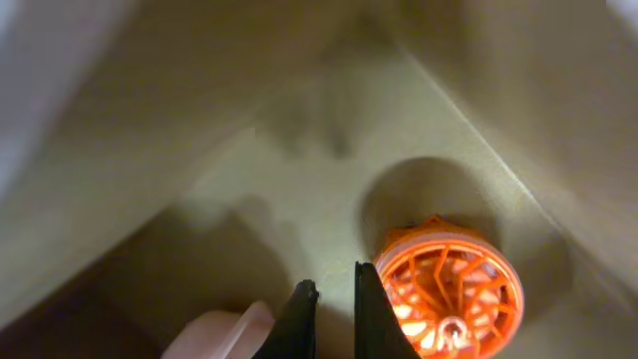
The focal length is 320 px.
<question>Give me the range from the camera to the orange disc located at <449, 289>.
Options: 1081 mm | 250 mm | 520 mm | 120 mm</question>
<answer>120 mm</answer>
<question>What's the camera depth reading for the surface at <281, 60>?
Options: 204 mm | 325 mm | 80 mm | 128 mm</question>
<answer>128 mm</answer>
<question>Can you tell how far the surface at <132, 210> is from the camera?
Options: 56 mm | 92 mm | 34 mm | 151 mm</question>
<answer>151 mm</answer>
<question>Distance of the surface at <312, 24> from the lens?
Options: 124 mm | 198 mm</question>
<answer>124 mm</answer>
